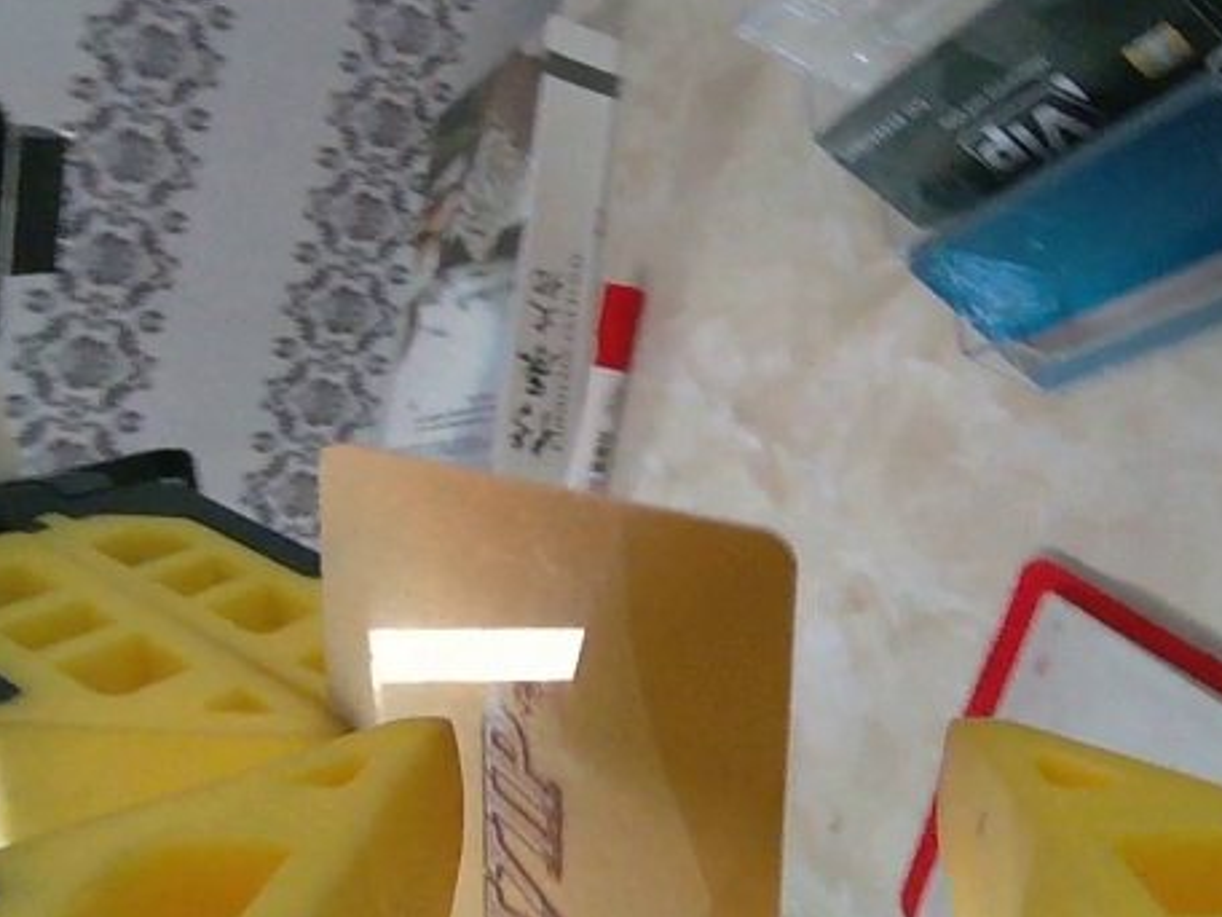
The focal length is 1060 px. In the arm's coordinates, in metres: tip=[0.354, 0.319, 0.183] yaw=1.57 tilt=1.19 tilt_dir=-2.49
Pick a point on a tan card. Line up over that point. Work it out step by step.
Tan card: at (593, 634)
Going straight down, the gripper lands at: (704, 771)
Offset right in the image ≈ -0.005 m
Offset up in the image ≈ 0.012 m
Image right, in the arm's axes = (cos(yaw), sin(yaw)) = (cos(1.57), sin(1.57)) = (0.001, 1.000)
Image up, in the arm's axes = (-sin(yaw), cos(yaw)) = (-1.000, 0.001)
Move = offset right · image right + offset up · image up = -0.005 · (0.001, 1.000) + 0.012 · (-1.000, 0.001) = (-0.012, -0.005) m
Target = tip + move = (0.354, 0.319) + (-0.012, -0.005) = (0.342, 0.314) m
Length of the move = √((-0.012)² + (-0.005)²) = 0.013 m
Lined up before the move (within 0.02 m)? 0.013 < 0.02, so yes
